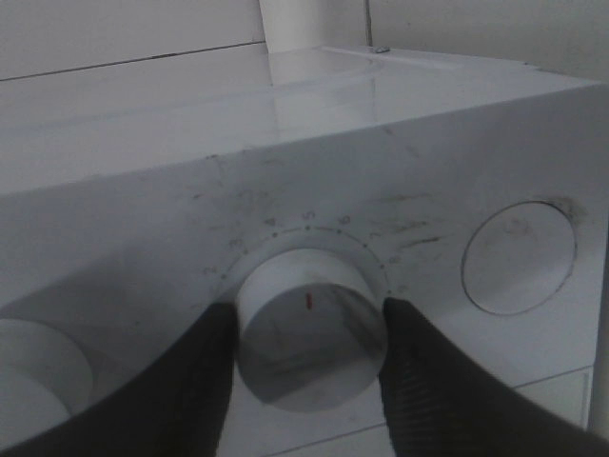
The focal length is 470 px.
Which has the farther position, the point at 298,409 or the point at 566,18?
the point at 566,18

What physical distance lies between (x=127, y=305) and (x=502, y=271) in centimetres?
10.2

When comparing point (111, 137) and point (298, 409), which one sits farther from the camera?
point (111, 137)

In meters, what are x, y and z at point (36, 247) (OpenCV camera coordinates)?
(-0.061, 0.008, 0.109)

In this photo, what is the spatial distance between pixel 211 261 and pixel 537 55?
0.145 meters

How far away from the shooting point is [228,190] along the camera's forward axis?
114 mm

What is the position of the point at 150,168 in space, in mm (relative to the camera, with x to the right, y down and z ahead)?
(-35, -10, 110)

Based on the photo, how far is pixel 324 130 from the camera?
0.388 feet

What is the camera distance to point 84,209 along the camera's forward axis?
109 millimetres

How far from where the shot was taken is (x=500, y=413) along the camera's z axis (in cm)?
7.0

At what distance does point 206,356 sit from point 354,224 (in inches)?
2.01

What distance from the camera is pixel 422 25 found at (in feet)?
0.896

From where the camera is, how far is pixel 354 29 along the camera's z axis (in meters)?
0.397

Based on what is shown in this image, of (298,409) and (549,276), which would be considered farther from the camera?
(549,276)

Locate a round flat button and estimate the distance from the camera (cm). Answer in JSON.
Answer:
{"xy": [519, 258], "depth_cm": 13.5}

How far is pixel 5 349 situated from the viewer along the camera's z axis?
103 mm

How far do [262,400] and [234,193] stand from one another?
50 millimetres

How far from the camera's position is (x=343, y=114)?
132mm
